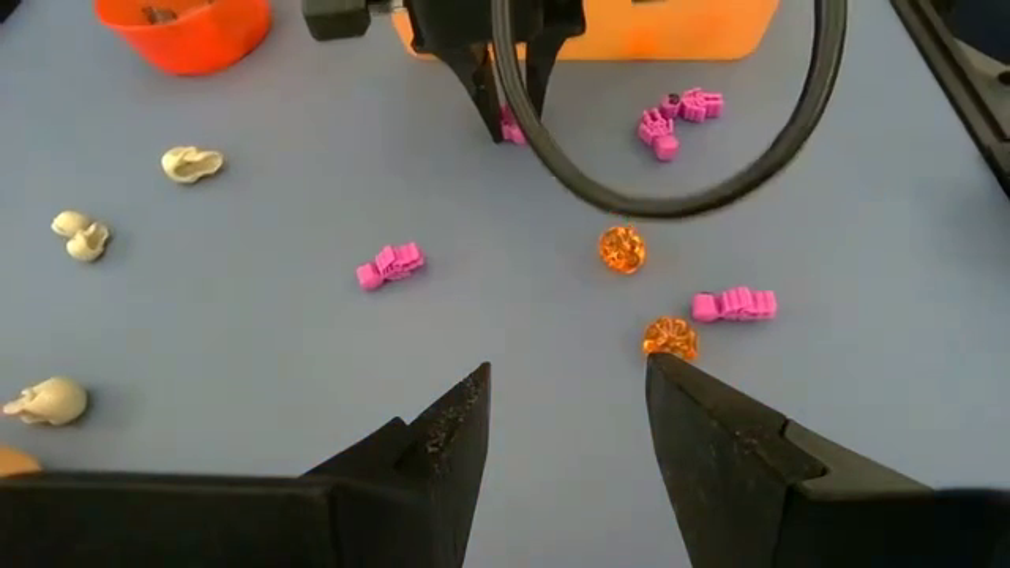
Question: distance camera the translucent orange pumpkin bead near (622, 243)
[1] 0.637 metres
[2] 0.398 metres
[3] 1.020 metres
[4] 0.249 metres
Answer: 4

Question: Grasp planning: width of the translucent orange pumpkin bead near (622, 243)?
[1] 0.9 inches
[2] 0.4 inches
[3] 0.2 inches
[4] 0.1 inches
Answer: 1

